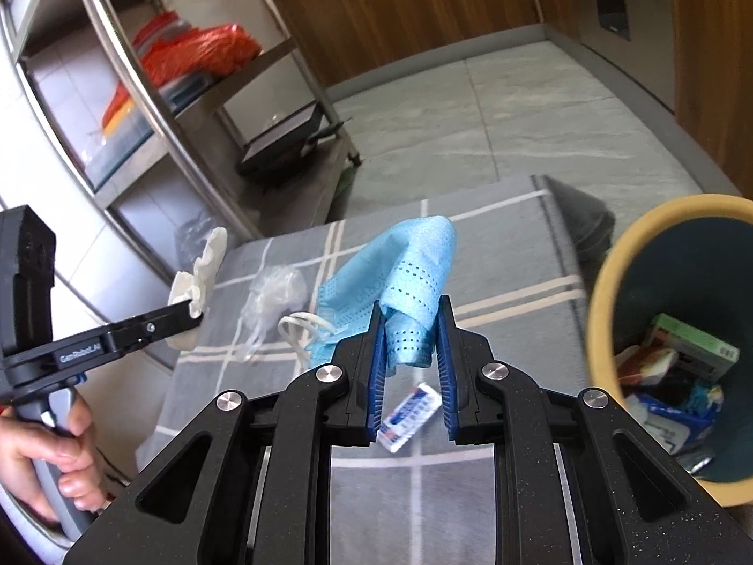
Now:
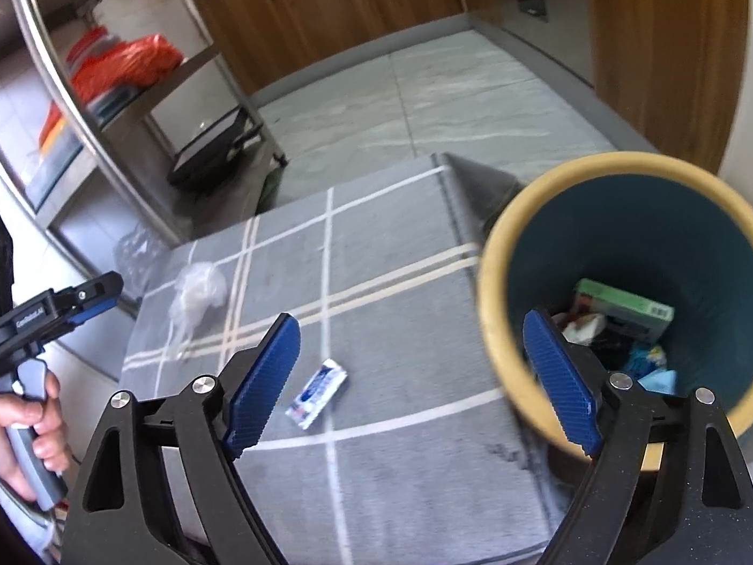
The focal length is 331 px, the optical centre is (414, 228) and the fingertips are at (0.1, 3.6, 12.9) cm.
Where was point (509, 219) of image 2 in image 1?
[620, 256]
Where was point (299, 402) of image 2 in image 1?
[389, 424]
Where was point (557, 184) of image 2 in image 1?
[663, 222]
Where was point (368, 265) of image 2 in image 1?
[469, 287]
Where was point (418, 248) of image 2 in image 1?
[521, 275]
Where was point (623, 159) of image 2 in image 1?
[720, 202]
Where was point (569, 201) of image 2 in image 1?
[670, 239]
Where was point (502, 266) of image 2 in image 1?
[612, 304]
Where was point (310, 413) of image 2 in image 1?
[401, 437]
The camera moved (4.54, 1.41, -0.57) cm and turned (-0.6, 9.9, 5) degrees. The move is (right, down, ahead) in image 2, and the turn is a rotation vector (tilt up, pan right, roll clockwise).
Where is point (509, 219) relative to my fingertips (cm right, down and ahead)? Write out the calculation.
Same point in image 1: (620, 256)
Lens distortion: too large to triangulate
Depth ≈ 24.7 cm
Right of the camera ≈ 7.4 cm
Down from the camera ≈ -0.7 cm
Offset = (right, down, depth) - fingertips = (7.4, -0.7, 24.7) - (0.1, 3.6, 12.9) = (7.3, -4.3, 11.8) cm
If I closed now, would that point be between the fingertips? no
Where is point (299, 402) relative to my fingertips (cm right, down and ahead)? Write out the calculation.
Same point in image 1: (389, 424)
Lens distortion: too large to triangulate
Depth ≈ 21.7 cm
Right of the camera ≈ -8.8 cm
Down from the camera ≈ 13.3 cm
Offset = (right, down, depth) - fingertips = (-8.8, 13.3, 21.7) - (0.1, 3.6, 12.9) = (-8.9, 9.7, 8.8) cm
If I closed now, would that point be between the fingertips? no
